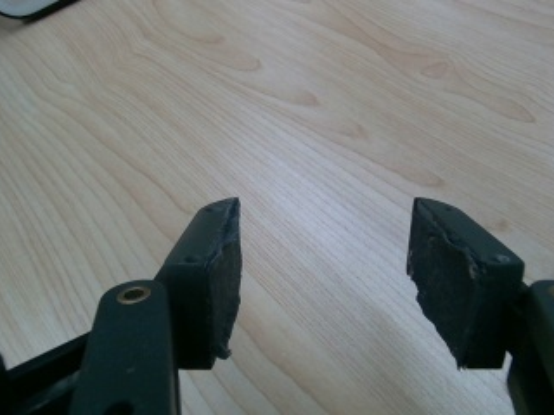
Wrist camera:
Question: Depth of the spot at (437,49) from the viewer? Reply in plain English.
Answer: Looking through the camera, the spot at (437,49) is about 21.3 cm away.

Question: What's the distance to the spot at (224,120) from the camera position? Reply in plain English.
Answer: The spot at (224,120) appears at a camera distance of 22.5 cm.

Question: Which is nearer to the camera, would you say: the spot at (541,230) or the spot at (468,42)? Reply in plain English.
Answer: In the depth comparison of the spot at (541,230) and the spot at (468,42), the closer one is the spot at (541,230).

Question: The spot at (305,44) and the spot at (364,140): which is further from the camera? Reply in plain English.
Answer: When the spot at (305,44) and the spot at (364,140) are compared by camera distance, the farther is the spot at (305,44).

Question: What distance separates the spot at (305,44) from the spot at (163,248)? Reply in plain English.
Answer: In the real scene, the spot at (305,44) and the spot at (163,248) are separated by 15.3 cm, point to point.

